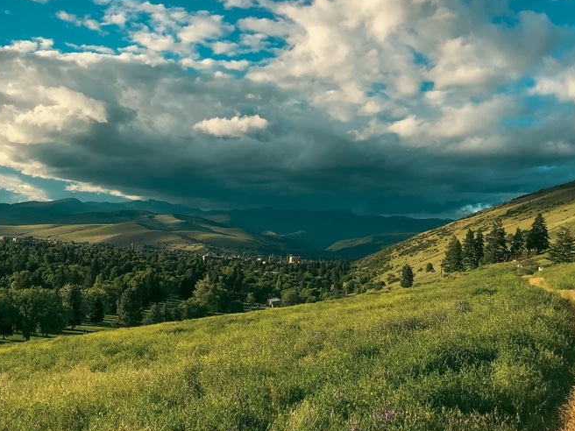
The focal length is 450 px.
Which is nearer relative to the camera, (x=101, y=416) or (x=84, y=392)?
(x=101, y=416)

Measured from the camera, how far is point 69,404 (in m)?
11.7

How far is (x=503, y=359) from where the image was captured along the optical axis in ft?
39.4

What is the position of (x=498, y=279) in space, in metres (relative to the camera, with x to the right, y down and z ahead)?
(20.66, 6.55, 43.97)

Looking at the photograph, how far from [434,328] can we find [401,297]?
22.7 meters

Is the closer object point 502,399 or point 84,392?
point 502,399

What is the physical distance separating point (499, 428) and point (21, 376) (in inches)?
793

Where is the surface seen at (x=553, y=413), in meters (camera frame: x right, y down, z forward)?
(5.57, 4.20, 9.16)

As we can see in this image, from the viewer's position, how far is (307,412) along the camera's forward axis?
29.2ft

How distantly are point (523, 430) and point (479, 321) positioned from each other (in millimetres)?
11002

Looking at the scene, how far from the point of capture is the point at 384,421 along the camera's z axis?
7.89m

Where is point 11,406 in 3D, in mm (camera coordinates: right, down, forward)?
(-7905, 5523, 12141)

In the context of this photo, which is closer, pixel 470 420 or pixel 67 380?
pixel 470 420

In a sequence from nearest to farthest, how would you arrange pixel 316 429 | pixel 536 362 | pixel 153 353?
pixel 316 429, pixel 536 362, pixel 153 353

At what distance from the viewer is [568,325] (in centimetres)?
1725

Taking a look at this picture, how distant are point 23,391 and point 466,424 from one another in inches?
563

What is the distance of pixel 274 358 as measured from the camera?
1556cm

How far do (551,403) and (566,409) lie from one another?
31cm

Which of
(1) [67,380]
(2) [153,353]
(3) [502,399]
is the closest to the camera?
(3) [502,399]

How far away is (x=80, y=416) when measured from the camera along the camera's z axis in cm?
1076

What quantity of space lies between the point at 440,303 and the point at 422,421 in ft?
72.5

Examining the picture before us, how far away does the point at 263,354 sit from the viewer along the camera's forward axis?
17.0m

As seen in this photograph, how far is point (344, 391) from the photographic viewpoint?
10.0 meters
